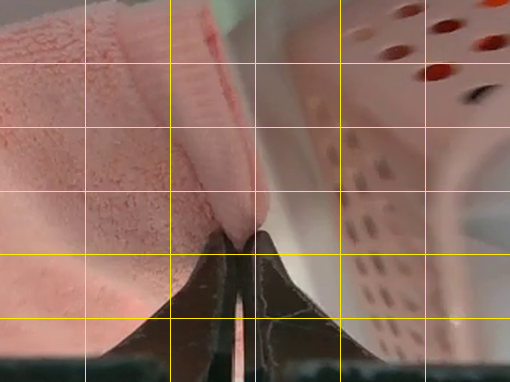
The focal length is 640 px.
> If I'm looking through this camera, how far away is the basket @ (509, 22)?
14.0cm
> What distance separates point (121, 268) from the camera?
16.8cm
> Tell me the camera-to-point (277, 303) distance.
9.9cm
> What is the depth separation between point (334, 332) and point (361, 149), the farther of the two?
6.5cm
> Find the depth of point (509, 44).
13.6cm
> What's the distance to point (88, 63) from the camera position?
14.2cm
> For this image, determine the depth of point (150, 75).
13.8cm
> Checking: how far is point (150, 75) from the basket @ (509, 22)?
8.0cm
